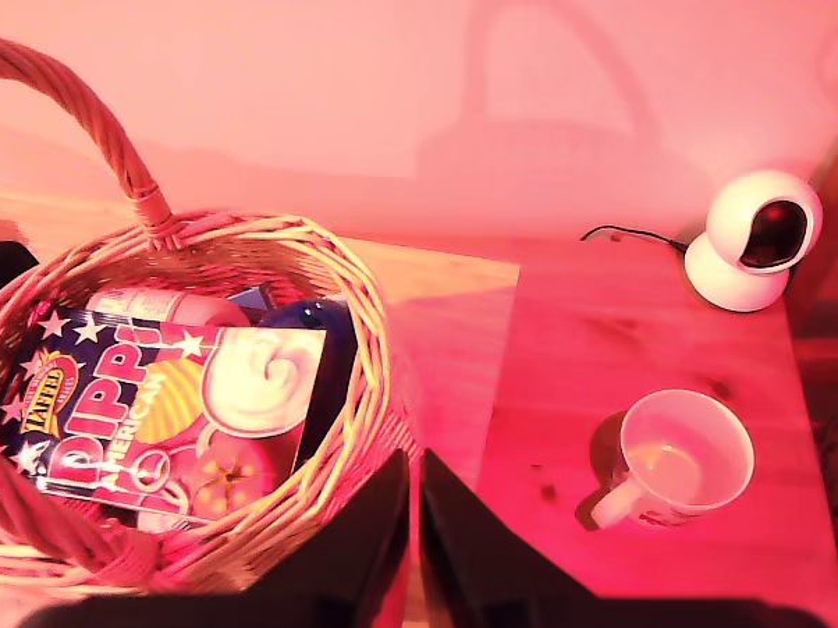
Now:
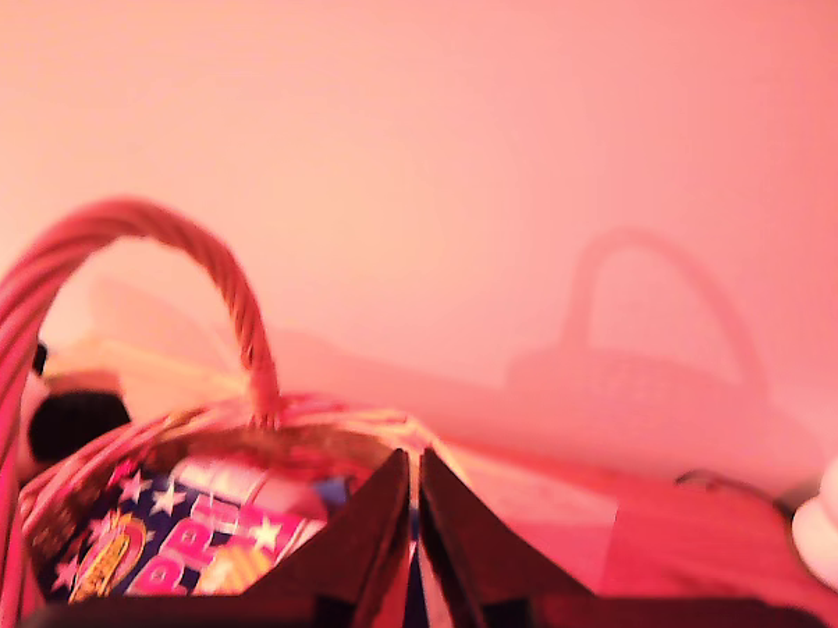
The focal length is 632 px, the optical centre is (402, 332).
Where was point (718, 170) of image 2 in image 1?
out of view
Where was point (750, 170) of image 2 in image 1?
out of view
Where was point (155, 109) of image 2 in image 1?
out of view
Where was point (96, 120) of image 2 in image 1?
out of view
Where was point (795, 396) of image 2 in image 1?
[681, 135]
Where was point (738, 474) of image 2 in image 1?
[635, 221]
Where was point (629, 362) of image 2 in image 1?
[525, 126]
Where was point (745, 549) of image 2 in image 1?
[642, 288]
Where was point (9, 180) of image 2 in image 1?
out of view
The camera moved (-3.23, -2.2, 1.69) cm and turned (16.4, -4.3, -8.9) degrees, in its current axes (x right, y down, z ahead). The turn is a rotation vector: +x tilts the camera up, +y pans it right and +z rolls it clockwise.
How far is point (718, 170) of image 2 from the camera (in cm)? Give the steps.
In image 1: out of view, so can't triangulate
Depth by eye ≈ 40.8 cm
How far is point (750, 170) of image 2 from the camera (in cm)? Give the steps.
In image 1: out of view, so can't triangulate
Depth by eye ≈ 40.2 cm
